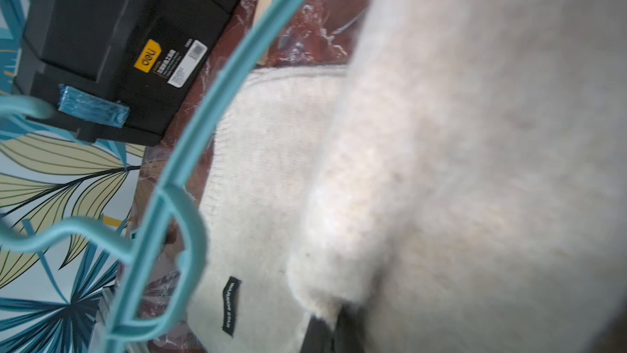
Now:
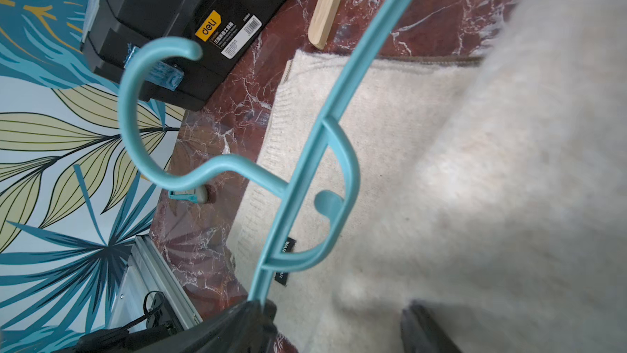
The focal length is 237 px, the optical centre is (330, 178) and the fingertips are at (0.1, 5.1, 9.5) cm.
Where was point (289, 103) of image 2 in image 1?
[229, 126]
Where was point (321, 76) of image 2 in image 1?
[257, 92]
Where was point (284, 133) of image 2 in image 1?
[226, 158]
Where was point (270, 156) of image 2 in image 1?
[214, 185]
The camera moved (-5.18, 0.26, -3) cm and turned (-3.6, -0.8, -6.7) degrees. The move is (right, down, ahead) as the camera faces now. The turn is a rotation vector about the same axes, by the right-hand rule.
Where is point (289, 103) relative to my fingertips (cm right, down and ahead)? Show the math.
In image 1: (229, 126)
Lens distortion: small
Without the rotation = (229, 126) rotated by (3.6, 0.8, 6.7) degrees = (239, 99)
Disparity in x = 239 - 289 = -50 px
Pixels from centre = 239 - 330 = -91 px
Depth = (focal length × move right - pixels from centre × move ahead) / disparity = (237 × (-5.18) - (-91) × (-3)) / (-50) = (-1227.66 - 273) / (-50) = -1500.66 / (-50) = 30.0 cm
Right of the camera ≈ -5.1 cm
Down from the camera ≈ -8.8 cm
Offset = (right, down, depth) - fingertips = (-5.1, -8.8, 30.0) - (0.1, 5.1, 9.5) = (-5.2, -13.9, 20.5) cm
Between the fingers? no
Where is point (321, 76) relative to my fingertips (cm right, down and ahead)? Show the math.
In image 1: (257, 92)
Lens distortion: small
Without the rotation = (257, 92) rotated by (3.6, 0.8, 6.7) degrees = (270, 67)
Disparity in x = 270 - 321 = -51 px
Pixels from centre = 270 - 330 = -60 px
Depth = (focal length × move right - pixels from centre × move ahead) / disparity = (237 × (-5.18) - (-60) × (-3)) / (-51) = (-1227.66 - 180) / (-51) = -1407.66 / (-51) = 27.6 cm
Right of the camera ≈ -1.0 cm
Down from the camera ≈ -11.0 cm
Offset = (right, down, depth) - fingertips = (-1.0, -11.0, 27.6) - (0.1, 5.1, 9.5) = (-1.1, -16.1, 18.1) cm
Between the fingers? no
